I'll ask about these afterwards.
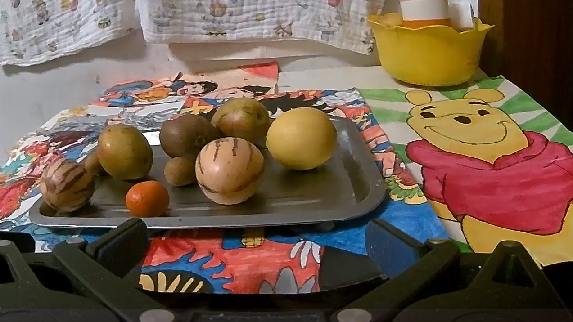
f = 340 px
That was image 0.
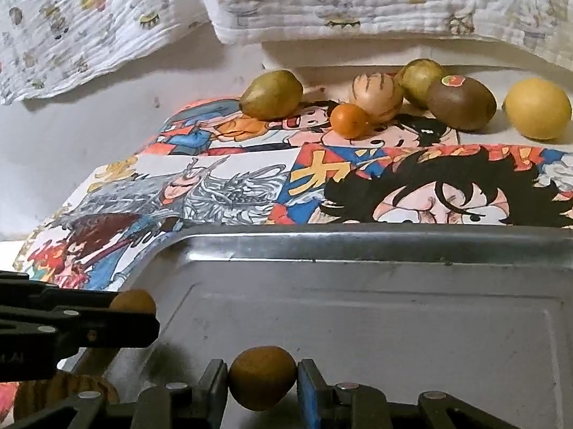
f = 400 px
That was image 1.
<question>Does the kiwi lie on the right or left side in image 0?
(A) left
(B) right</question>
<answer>(A)</answer>
